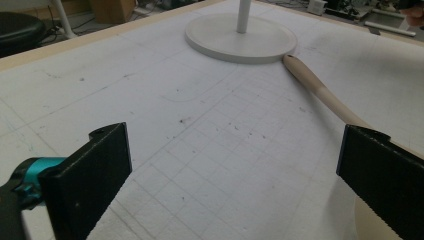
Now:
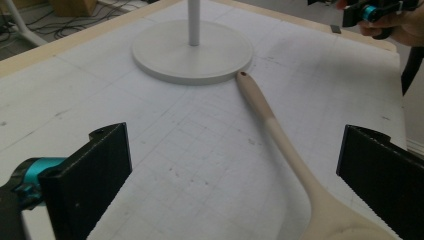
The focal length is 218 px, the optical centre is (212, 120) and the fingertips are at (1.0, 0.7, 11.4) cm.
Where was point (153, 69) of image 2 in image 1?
[207, 47]
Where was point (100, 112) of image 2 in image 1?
[161, 77]
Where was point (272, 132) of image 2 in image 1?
[324, 98]
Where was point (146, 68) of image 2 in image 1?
[200, 47]
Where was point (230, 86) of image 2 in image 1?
[277, 66]
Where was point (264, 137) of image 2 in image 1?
[314, 107]
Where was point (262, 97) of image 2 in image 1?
[311, 73]
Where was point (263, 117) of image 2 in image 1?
[314, 87]
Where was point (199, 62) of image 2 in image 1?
[248, 45]
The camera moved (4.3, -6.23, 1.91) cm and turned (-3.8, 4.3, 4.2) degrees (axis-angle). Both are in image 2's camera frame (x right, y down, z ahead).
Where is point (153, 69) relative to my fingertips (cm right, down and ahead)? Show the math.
Match in image 1: (207, 47)
Lens distortion: small
Without the rotation = (207, 47) rotated by (3.8, -4.3, -4.2) degrees = (184, 31)
Shift in y = 31 - 69 = -38 px
Pixels from centre = 31 - 120 = -89 px
Depth = (focal length · move down - pixels from centre · move ahead) / shift = (218 · (-6.23) - (-89) · 1.91) / (-38) = (-1358.14 - (-169.99)) / (-38) = -1188.15 / (-38) = 31.3 cm
Right of the camera = (x - centre x) · depth / focal length = (153 - 212) · 31.3 / 218 = -8.5 cm
Down from the camera = (y - centre y) · depth / focal length = (69 - 120) · 31.3 / 218 = -7.3 cm
From the fingertips = (right, down, depth) - fingertips = (-8.5, -7.3, 31.3) - (1.0, 0.7, 11.4) = (-9.5, -8.0, 19.9) cm
Would the fingertips close on that exact spot? no
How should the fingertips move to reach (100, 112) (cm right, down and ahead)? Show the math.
Match in image 1: (161, 77)
Lens distortion: small
Without the rotation = (161, 77) rotated by (3.8, -4.3, -4.2) degrees = (139, 65)
Shift in y = 65 - 112 = -47 px
Pixels from centre = 65 - 120 = -55 px
Depth = (focal length · move down - pixels from centre · move ahead) / shift = (218 · (-6.23) - (-55) · 1.91) / (-47) = (-1358.14 - (-105.05)) / (-47) = -1253.09 / (-47) = 26.7 cm
Right of the camera = (x - centre x) · depth / focal length = (100 - 212) · 26.7 / 218 = -13.7 cm
Down from the camera = (y - centre y) · depth / focal length = (112 - 120) · 26.7 / 218 = -1.0 cm
From the fingertips = (right, down, depth) - fingertips = (-13.7, -1.0, 26.7) - (1.0, 0.7, 11.4) = (-14.7, -1.7, 15.3) cm
Would the fingertips close on that exact spot? no
